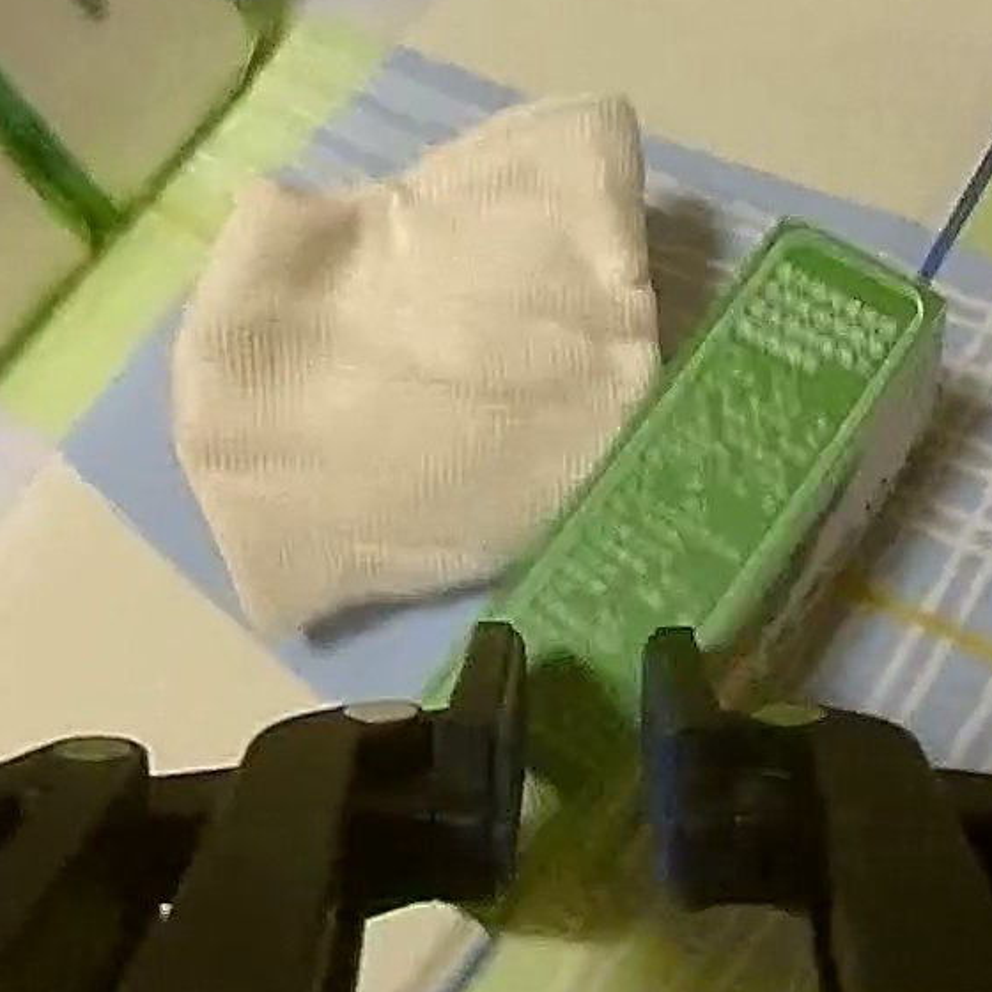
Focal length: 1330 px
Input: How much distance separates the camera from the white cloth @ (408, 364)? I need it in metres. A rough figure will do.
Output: The white cloth @ (408, 364) sits about 0.22m away.
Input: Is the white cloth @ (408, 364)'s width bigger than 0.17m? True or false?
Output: False.
